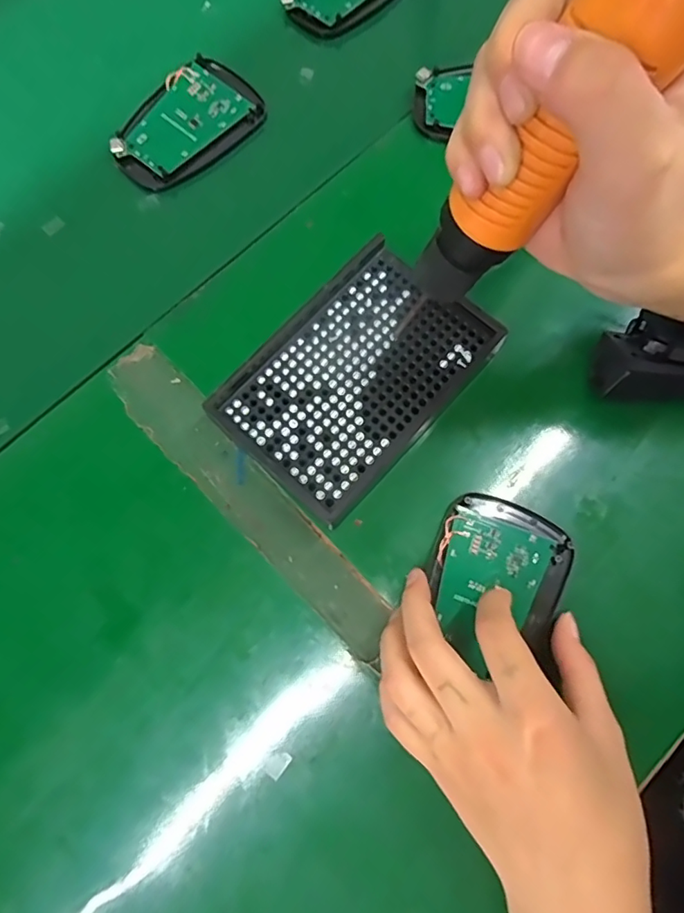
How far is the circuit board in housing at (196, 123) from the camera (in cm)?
33.8
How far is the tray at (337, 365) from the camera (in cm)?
28.6
